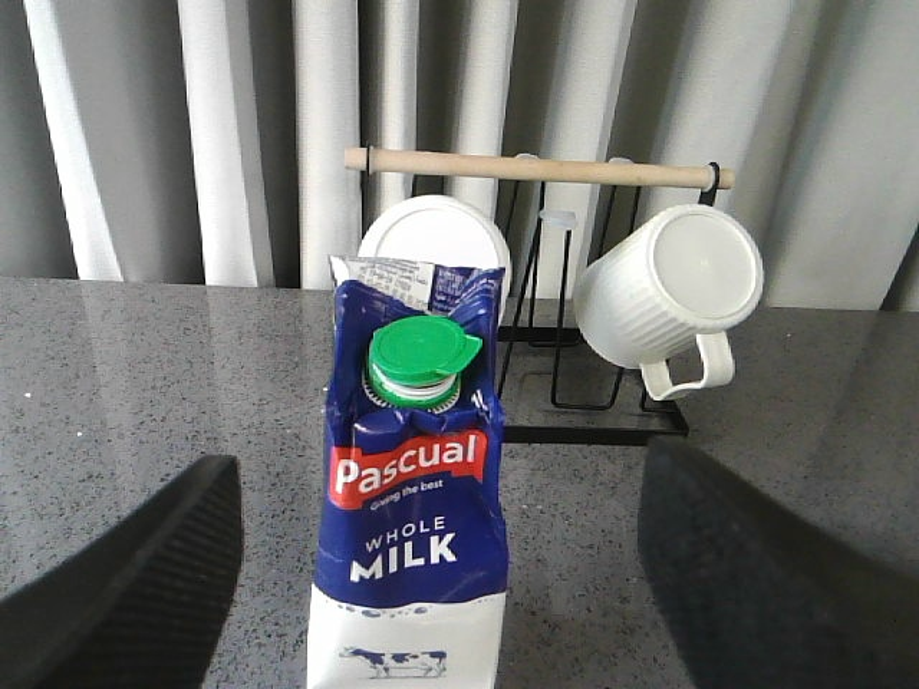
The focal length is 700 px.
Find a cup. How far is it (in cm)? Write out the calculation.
Pixel: (681, 280)
Edges: (610, 361), (758, 249)
Size in the image = sqrt((758 - 610)**2 + (361 - 249)**2) = 186 px
Physical size ~ 11.3 cm
Depth = focal length * physical size / size in the image = 700 * 11.3 / 186 = 42.5 cm
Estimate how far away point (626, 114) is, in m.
0.603
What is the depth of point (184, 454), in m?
0.440
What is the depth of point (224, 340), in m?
0.550
